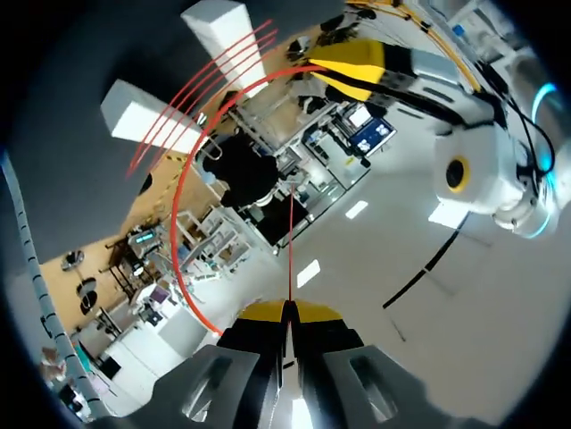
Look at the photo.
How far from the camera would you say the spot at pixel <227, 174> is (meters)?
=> The distance between the lens and the spot at pixel <227, 174> is 1.392 m.
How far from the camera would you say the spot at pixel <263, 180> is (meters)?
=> The distance between the lens and the spot at pixel <263, 180> is 1.451 m.
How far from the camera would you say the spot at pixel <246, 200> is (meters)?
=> The distance between the lens and the spot at pixel <246, 200> is 1.474 m.
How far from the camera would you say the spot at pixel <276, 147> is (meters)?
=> The distance between the lens and the spot at pixel <276, 147> is 1.807 m.
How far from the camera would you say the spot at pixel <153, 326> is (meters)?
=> The distance between the lens and the spot at pixel <153, 326> is 3.585 m.
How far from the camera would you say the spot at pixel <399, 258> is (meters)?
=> The distance between the lens and the spot at pixel <399, 258> is 2.085 m.
